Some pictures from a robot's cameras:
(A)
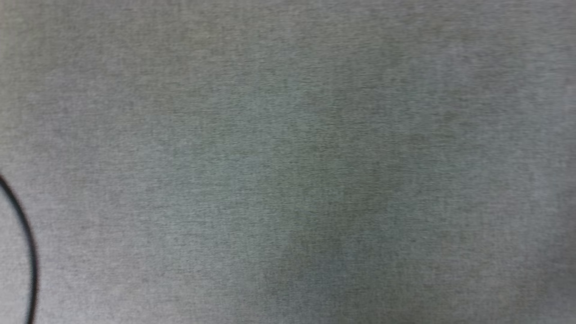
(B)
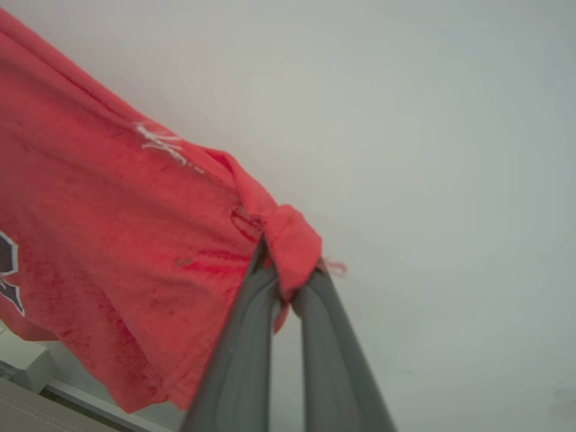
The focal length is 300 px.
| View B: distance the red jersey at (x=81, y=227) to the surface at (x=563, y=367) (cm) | 45.3 |
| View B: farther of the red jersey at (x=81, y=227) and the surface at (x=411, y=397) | surface at (x=411, y=397) |
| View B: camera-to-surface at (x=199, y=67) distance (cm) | 23.4 |
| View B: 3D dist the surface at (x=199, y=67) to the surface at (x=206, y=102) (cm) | 2.7 |
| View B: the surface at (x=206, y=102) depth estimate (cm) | 24.4 |
